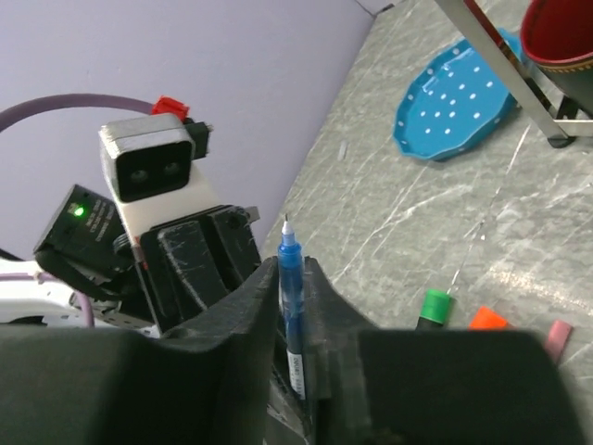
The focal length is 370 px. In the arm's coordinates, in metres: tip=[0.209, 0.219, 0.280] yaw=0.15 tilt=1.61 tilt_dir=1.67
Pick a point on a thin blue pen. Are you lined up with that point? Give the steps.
Thin blue pen: at (289, 249)
Going straight down, the gripper lands at: (589, 398)
Error right in the image ≈ 0.013 m (measured in the arm's xy plane; from this camera angle, the point appears left of the landing spot)
Error up in the image ≈ -0.006 m (measured in the arm's xy plane; from this camera angle, the point appears above the landing spot)
Image right, in the arm's axes = (cos(yaw), sin(yaw)) = (cos(0.15), sin(0.15)) = (0.989, 0.149)
Image up, in the arm's axes = (-sin(yaw), cos(yaw)) = (-0.149, 0.989)
Move = error right * image right + error up * image up = 0.013 * (0.989, 0.149) + (-0.006) * (-0.149, 0.989) = (0.014, -0.004) m
Target = tip + move = (0.209, 0.219) + (0.014, -0.004) = (0.223, 0.215) m
Distance to move = sqrt(0.014^2 + (-0.004)^2) = 0.015 m
Lined up (within 0.02 m)? 0.015 < 0.02, so yes
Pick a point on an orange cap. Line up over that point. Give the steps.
Orange cap: at (486, 319)
Going straight down, the gripper lands at: (589, 398)
Error right in the image ≈ -0.044 m
Error up in the image ≈ 0.075 m
Image right, in the arm's axes = (cos(yaw), sin(yaw)) = (cos(0.15), sin(0.15)) = (0.989, 0.149)
Image up, in the arm's axes = (-sin(yaw), cos(yaw)) = (-0.149, 0.989)
Move = error right * image right + error up * image up = -0.044 * (0.989, 0.149) + 0.075 * (-0.149, 0.989) = (-0.055, 0.068) m
Target = tip + move = (0.209, 0.219) + (-0.055, 0.068) = (0.154, 0.287) m
Distance to move = sqrt((-0.055)^2 + 0.068^2) = 0.087 m
Lined up already (within 0.02 m)? 0.087 >= 0.02, so no
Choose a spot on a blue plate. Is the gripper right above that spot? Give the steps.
Blue plate: at (456, 102)
Going straight down, the gripper lands at: (589, 398)
Error right in the image ≈ 0.025 m (measured in the arm's xy plane; from this camera angle, the point appears left of the landing spot)
Error up in the image ≈ 0.370 m
Image right, in the arm's axes = (cos(yaw), sin(yaw)) = (cos(0.15), sin(0.15)) = (0.989, 0.149)
Image up, in the arm's axes = (-sin(yaw), cos(yaw)) = (-0.149, 0.989)
Move = error right * image right + error up * image up = 0.025 * (0.989, 0.149) + 0.370 * (-0.149, 0.989) = (-0.030, 0.370) m
Target = tip + move = (0.209, 0.219) + (-0.030, 0.370) = (0.179, 0.589) m
Distance to move = sqrt((-0.030)^2 + 0.370^2) = 0.371 m
Lined up (within 0.02 m)? 0.371 >= 0.02, so no
